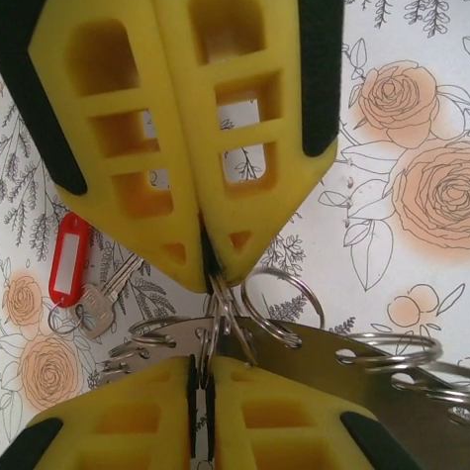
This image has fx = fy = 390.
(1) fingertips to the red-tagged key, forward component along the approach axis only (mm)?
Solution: The approach-axis offset between the TCP and the red-tagged key is 104 mm.
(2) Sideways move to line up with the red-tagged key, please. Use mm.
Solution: To line the gripper up with the red-tagged key, it needs to move 63 mm left.
